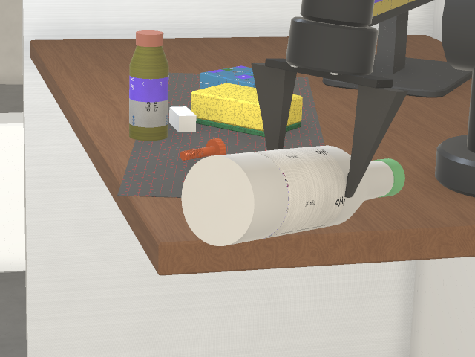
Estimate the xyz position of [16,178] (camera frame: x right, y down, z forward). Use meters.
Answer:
(-0.459, -0.001, 2.699)

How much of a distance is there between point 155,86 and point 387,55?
0.481m

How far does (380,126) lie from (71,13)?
46.59 inches

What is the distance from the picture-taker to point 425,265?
7.385 feet

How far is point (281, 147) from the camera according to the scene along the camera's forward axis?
966 mm

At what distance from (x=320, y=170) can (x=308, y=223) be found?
0.124ft

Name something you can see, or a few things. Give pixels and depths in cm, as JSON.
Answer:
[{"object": "sponge", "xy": [237, 108], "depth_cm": 146.2}, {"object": "bottle", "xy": [278, 193], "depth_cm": 86.4}]

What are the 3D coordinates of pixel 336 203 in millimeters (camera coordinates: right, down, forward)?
(71, 18, 926)

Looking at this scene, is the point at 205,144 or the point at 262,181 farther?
the point at 205,144

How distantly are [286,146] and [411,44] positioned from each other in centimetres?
72.3

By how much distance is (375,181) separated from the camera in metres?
0.996

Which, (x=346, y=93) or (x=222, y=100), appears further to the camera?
(x=346, y=93)

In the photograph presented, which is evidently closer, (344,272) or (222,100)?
(222,100)

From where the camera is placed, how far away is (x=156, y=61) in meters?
1.397

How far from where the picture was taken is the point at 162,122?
1417 mm

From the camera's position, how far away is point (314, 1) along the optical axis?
90.9 cm

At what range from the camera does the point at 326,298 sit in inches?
89.06

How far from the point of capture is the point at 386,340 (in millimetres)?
2315
